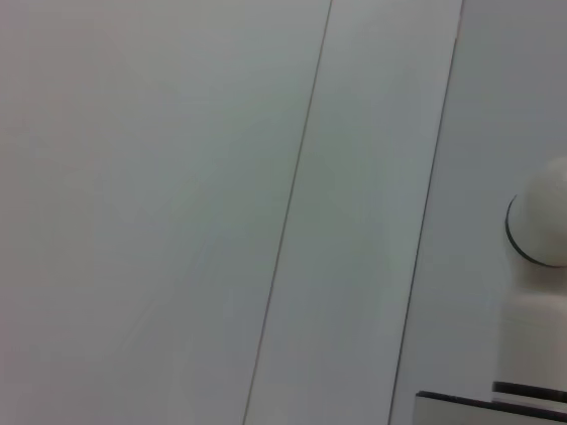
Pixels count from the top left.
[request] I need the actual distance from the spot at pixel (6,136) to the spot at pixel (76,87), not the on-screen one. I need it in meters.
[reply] approximately 0.065 metres
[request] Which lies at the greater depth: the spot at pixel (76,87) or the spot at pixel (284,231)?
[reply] the spot at pixel (284,231)
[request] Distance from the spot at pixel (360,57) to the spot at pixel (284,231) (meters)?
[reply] approximately 0.251 metres
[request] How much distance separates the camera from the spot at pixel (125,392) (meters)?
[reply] approximately 0.519 metres
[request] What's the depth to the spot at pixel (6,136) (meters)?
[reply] approximately 0.417 metres
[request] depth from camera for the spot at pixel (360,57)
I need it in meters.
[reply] approximately 0.767 metres
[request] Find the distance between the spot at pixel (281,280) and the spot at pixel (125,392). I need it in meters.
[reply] approximately 0.221 metres
